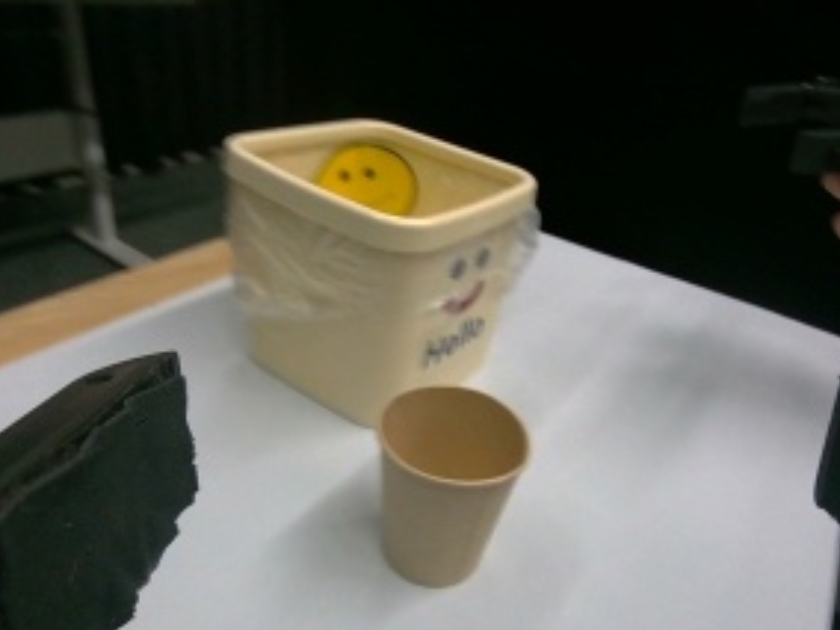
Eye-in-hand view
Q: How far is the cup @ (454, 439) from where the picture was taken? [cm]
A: 34.6 cm
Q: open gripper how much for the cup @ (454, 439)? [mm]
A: 60 mm
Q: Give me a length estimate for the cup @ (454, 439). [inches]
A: 3.9 in
